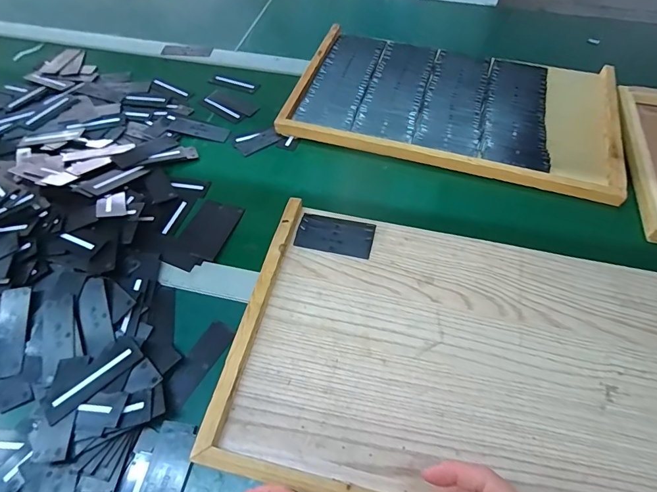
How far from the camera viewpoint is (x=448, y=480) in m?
0.281

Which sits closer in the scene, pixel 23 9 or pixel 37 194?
pixel 37 194

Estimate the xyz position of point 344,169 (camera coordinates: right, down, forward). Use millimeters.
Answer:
(24, -112, 579)

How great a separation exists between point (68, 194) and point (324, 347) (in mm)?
376

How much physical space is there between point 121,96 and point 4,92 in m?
0.192

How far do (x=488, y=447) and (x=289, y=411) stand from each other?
0.610 ft

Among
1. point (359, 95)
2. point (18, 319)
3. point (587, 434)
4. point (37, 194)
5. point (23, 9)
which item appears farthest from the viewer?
point (23, 9)

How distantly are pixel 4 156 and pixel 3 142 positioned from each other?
0.037m

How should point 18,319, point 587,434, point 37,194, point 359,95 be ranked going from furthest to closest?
point 359,95 → point 37,194 → point 18,319 → point 587,434

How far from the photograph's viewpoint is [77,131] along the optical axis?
629 mm

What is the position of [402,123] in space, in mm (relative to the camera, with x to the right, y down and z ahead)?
(114, -189, 611)

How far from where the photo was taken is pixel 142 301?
0.453 m

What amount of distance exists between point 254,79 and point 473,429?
63.6cm

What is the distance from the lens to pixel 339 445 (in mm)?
370

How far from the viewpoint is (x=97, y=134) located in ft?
2.066

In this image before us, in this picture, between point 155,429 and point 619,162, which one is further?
point 619,162

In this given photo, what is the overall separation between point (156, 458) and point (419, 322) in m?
0.282

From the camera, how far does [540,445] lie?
36.3 centimetres

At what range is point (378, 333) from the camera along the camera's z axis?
0.425 m

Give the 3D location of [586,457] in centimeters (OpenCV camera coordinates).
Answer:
(23.0, 18.8, 35.5)

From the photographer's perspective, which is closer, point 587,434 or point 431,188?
point 587,434

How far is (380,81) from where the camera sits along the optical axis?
672 millimetres

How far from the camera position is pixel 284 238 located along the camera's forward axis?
1.562ft
